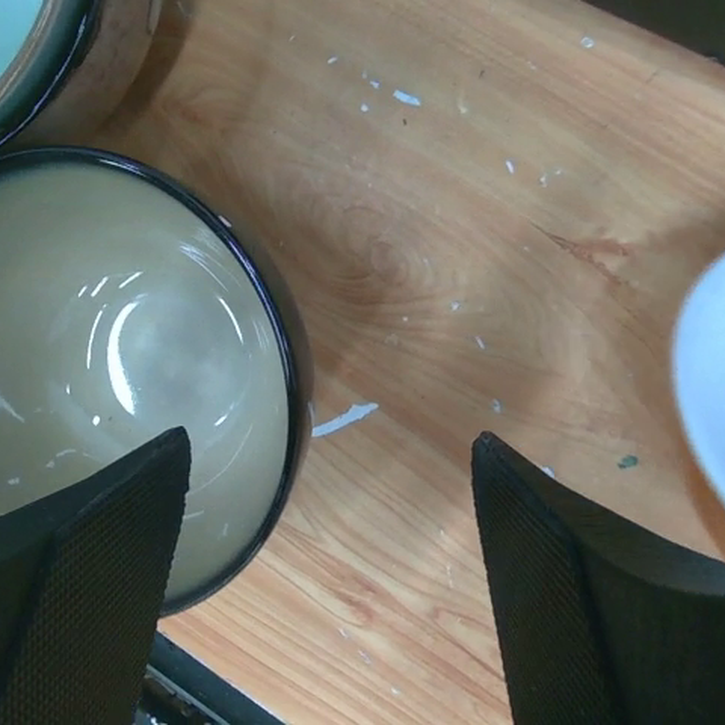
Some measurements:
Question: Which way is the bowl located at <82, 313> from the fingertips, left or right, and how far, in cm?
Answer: The lateral move that lines the hand up with the bowl located at <82, 313> is 8.4cm to the left.

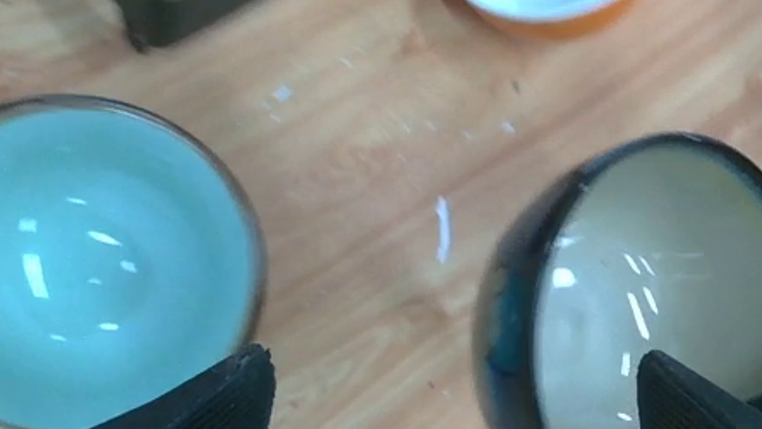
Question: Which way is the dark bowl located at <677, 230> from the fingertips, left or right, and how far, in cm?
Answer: The lateral move that lines the hand up with the dark bowl located at <677, 230> is 7.1cm to the right.

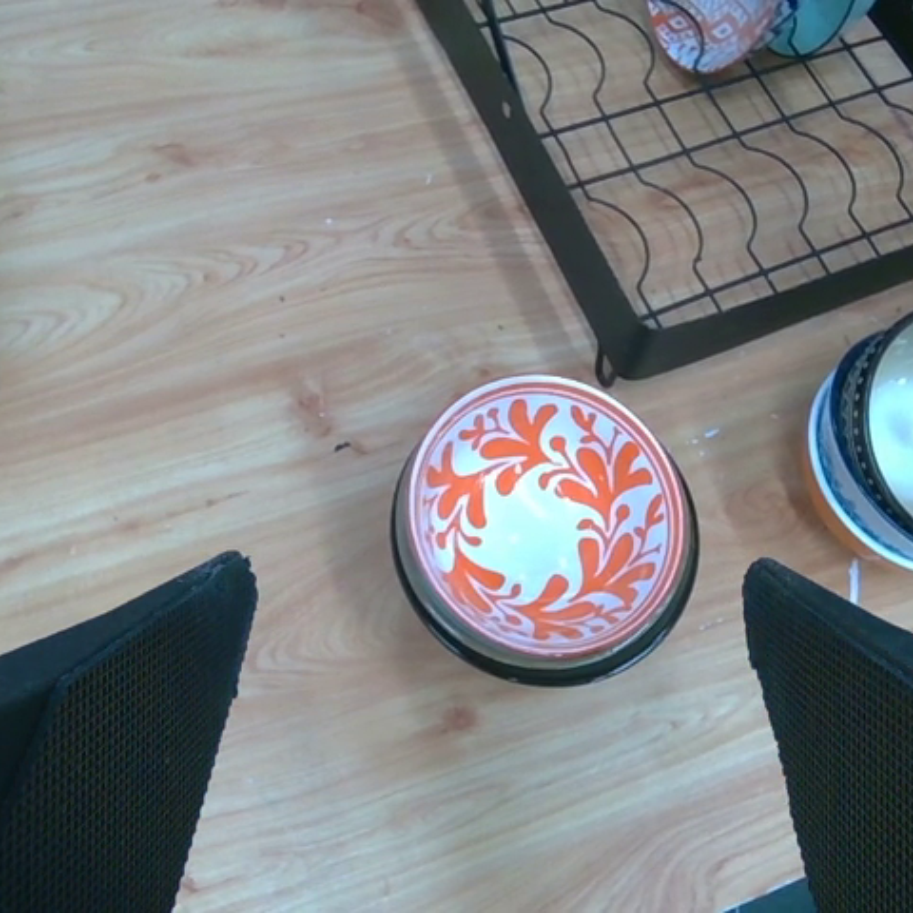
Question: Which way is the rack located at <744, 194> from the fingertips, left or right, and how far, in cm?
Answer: The lateral move that lines the hand up with the rack located at <744, 194> is 13.6cm to the right.

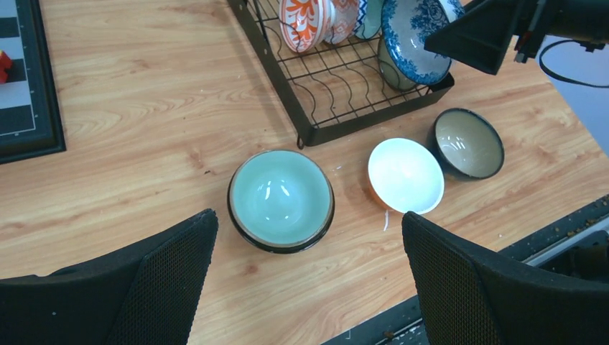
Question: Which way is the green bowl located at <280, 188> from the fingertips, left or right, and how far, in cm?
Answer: The lateral move that lines the hand up with the green bowl located at <280, 188> is 4.1cm to the left.

